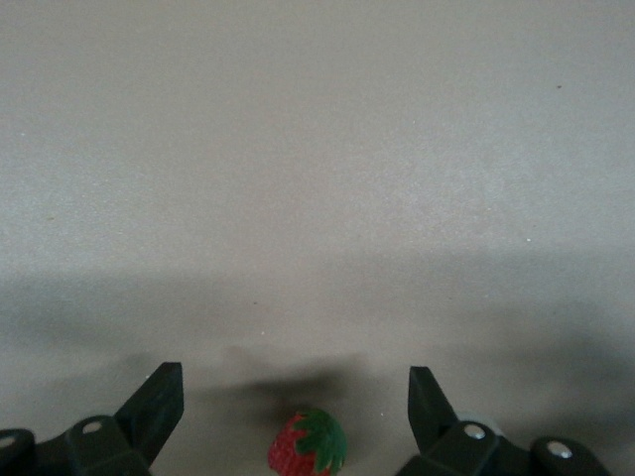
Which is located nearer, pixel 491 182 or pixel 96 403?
pixel 96 403

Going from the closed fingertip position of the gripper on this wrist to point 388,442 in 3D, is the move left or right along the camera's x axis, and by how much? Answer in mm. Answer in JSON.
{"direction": "right", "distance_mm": 43}

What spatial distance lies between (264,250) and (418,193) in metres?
0.08

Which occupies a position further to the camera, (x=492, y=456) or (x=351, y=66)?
(x=351, y=66)

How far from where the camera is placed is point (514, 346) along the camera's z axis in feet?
0.63

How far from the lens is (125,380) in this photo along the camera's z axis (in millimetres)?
174

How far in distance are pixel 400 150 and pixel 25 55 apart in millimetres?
176

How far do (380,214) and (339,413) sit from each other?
9.7cm

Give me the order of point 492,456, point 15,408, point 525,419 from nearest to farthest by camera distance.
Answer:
point 492,456, point 15,408, point 525,419

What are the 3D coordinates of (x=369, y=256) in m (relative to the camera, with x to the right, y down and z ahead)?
(0.024, 0.007, 0.186)

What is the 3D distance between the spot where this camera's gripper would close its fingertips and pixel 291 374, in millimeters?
17

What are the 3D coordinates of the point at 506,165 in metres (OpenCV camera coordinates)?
(0.094, -0.039, 0.193)

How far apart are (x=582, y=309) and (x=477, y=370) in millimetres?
64

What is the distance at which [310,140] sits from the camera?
0.601ft

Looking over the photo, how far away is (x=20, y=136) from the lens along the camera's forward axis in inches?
6.70

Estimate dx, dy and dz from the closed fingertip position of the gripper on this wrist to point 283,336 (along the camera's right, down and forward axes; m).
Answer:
(-0.007, -0.018, 0.017)

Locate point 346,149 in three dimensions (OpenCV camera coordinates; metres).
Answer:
(0.013, -0.045, 0.185)

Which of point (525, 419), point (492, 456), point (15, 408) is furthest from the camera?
point (525, 419)

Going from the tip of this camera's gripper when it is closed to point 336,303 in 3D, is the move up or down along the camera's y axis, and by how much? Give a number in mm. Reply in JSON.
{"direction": "up", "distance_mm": 33}

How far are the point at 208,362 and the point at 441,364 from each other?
0.11 m

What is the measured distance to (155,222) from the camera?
17.6cm

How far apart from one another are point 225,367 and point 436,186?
13.3cm

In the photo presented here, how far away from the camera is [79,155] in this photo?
173mm

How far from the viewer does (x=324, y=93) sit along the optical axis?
18.4cm

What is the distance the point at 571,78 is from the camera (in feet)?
0.65

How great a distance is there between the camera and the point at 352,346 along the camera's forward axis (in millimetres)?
184
